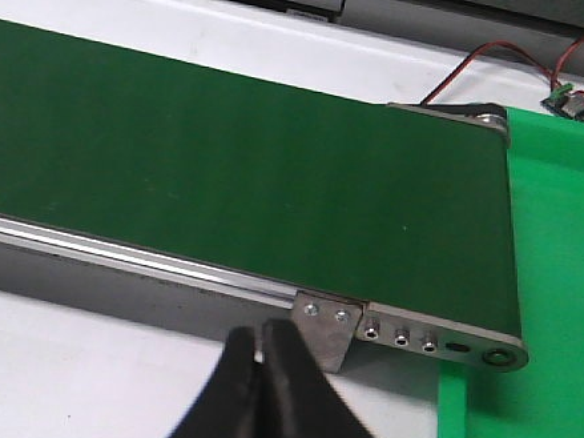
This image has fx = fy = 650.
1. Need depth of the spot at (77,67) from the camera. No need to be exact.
Depth: 387mm.
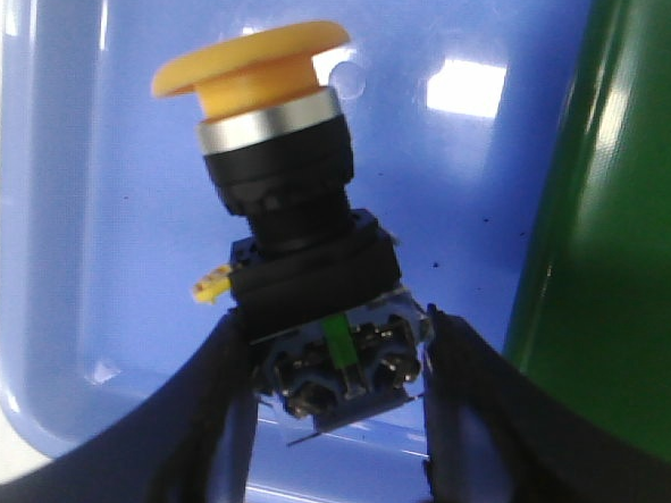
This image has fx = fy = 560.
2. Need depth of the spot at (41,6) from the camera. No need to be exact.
Depth: 222mm.
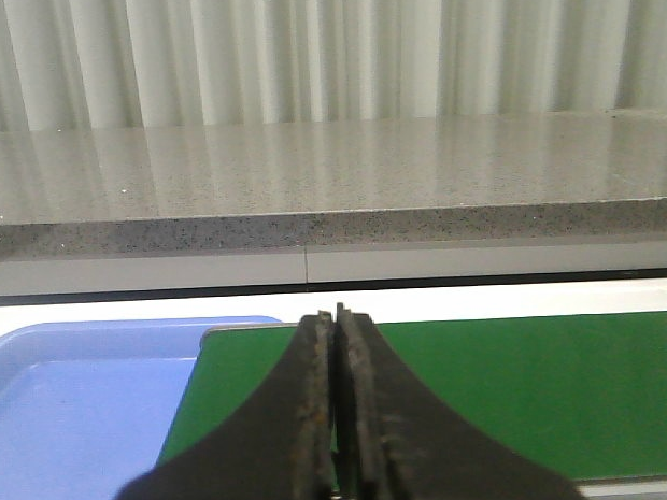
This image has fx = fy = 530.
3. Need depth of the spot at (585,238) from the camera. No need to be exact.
Depth: 570mm.
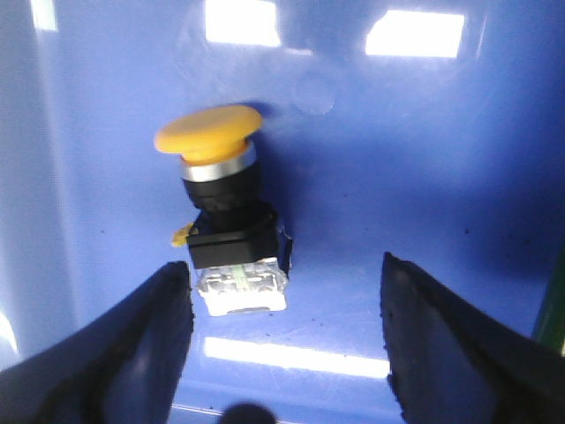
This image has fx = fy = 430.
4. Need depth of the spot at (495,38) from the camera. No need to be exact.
Depth: 150mm.
